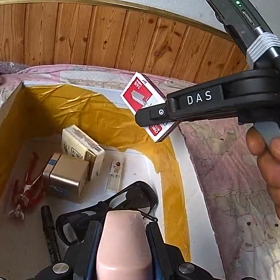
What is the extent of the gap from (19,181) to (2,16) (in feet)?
1.596

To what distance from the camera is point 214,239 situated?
0.160m

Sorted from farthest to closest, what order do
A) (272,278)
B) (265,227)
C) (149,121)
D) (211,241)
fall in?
(265,227)
(272,278)
(149,121)
(211,241)

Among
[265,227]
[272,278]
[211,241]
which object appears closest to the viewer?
[211,241]

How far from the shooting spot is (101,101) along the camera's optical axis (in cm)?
31.7

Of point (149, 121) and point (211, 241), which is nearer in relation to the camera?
point (211, 241)

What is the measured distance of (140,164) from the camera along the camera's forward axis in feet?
1.230

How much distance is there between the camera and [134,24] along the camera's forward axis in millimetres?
554

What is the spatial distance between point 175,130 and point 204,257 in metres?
0.162

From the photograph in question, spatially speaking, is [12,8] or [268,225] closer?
[268,225]

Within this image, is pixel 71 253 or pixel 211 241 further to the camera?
pixel 211 241

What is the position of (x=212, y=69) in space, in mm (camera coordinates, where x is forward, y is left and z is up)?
(700, -257, 252)

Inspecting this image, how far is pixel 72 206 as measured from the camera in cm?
27.6

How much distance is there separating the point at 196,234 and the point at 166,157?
0.133 meters

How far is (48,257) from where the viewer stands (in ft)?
0.695

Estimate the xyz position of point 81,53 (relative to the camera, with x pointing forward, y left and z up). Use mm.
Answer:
(578, 166, 261)

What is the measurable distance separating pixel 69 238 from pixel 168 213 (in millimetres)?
131

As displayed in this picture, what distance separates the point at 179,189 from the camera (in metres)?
0.244

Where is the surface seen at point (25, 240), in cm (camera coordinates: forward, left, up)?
(21.8, 14.4, -12.2)

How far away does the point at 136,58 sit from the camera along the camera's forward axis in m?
0.628

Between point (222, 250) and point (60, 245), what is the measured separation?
0.240 meters

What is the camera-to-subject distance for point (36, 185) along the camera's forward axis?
275mm

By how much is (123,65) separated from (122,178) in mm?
419
